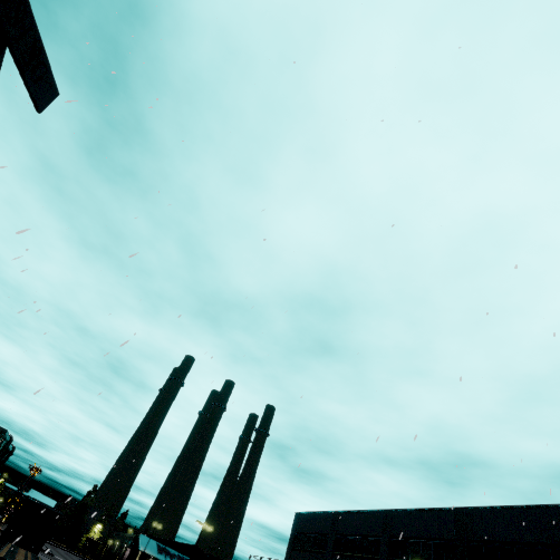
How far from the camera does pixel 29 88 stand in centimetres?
268

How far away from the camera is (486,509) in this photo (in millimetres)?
28473

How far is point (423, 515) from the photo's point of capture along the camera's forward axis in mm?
32312

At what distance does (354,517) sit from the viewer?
38601 millimetres

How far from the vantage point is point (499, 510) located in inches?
1092

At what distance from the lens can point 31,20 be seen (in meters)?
2.35

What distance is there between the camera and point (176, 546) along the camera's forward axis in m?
71.2

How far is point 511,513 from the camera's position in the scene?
27.0 metres

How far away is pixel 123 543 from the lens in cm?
7516
